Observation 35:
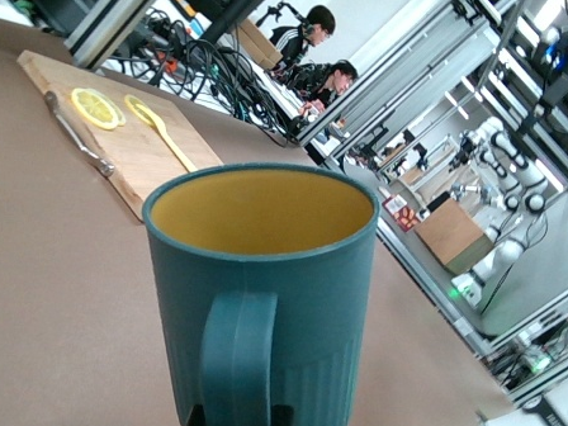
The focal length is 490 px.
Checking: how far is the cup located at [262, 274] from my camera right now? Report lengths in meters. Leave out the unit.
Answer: 0.129
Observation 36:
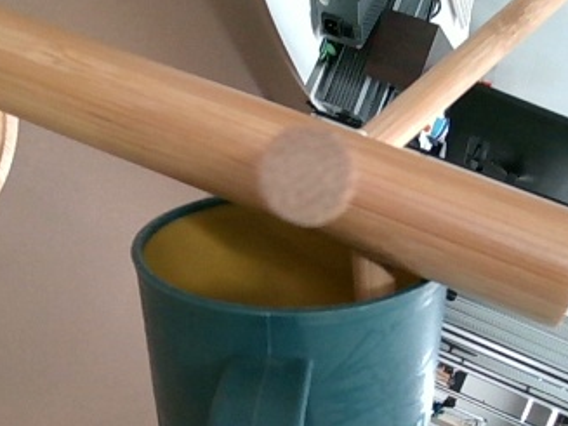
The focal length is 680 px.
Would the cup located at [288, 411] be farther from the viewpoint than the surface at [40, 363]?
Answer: no
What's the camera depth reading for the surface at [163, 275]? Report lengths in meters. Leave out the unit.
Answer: 0.169
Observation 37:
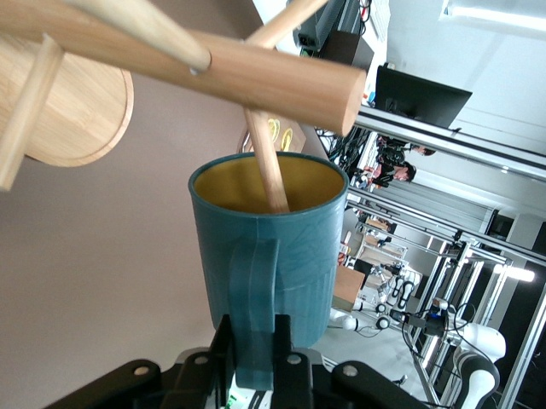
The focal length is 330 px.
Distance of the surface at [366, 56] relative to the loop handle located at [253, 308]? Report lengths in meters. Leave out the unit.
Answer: 0.905
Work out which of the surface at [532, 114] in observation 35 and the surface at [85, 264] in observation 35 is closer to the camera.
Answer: surface at [85, 264] in observation 35
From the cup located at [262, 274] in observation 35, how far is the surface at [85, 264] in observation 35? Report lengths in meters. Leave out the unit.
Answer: 0.303
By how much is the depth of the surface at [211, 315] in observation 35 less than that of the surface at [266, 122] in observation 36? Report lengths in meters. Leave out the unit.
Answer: 0.026
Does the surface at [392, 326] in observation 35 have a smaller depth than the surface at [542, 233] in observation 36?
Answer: no
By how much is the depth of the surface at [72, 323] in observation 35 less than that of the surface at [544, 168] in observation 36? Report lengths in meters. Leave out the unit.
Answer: 1.005
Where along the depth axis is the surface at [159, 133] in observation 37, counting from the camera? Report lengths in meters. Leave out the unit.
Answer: 0.446
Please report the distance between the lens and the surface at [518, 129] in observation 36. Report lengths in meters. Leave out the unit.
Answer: 1.283
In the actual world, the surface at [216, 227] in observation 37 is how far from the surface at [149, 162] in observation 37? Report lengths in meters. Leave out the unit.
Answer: 0.348
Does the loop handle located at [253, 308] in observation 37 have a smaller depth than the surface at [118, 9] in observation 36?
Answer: yes
